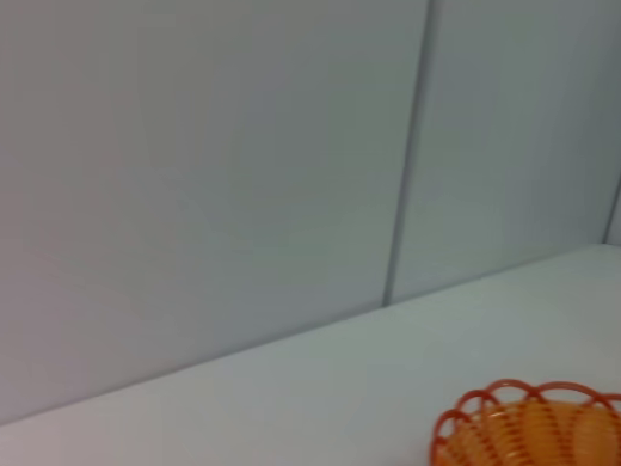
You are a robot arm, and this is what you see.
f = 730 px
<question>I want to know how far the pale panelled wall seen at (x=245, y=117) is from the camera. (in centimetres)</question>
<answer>Roughly 43.8 centimetres.</answer>
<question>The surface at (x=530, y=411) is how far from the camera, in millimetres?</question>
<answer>Close to 400 millimetres.</answer>
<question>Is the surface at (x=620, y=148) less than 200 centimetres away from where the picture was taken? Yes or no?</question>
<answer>yes</answer>
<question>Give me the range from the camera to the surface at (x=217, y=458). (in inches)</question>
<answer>Around 15.0 inches.</answer>
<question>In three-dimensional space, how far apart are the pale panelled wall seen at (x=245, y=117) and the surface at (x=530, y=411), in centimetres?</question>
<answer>It's about 23.5 centimetres.</answer>
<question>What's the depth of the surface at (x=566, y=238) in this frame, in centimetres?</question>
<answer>It's about 81.4 centimetres away.</answer>
